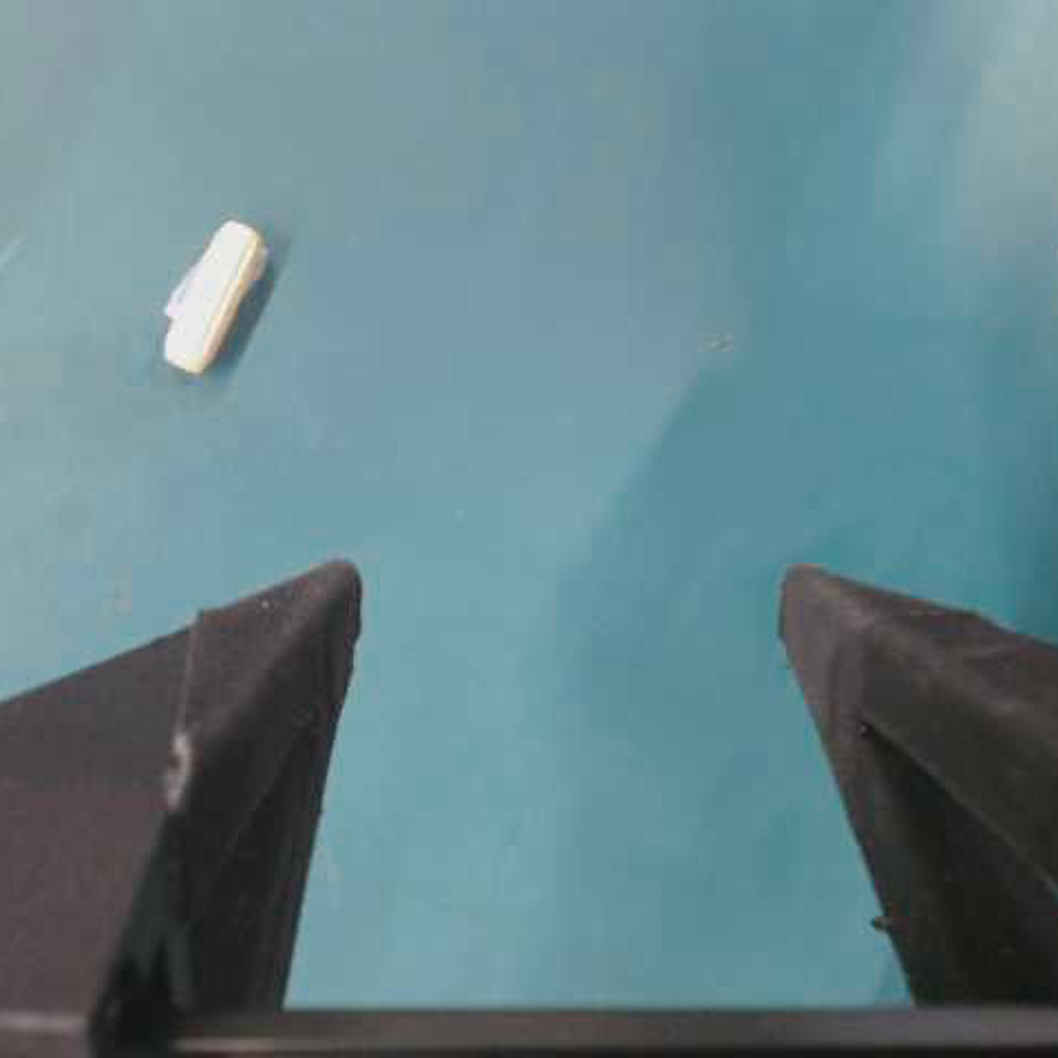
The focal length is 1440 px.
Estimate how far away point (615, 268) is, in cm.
22.9
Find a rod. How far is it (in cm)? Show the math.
Pixel: (215, 297)
Endpoints: (172, 366), (251, 225)
Span in the image = √((251 - 172)² + (366 - 225)²) = 162 px
Physical span ≈ 2.4 cm
Depth = focal length × physical span / span in the image = 1440 × 2.4 / 162 = 21.3 cm
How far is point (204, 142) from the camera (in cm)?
22.0
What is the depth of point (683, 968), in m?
0.217
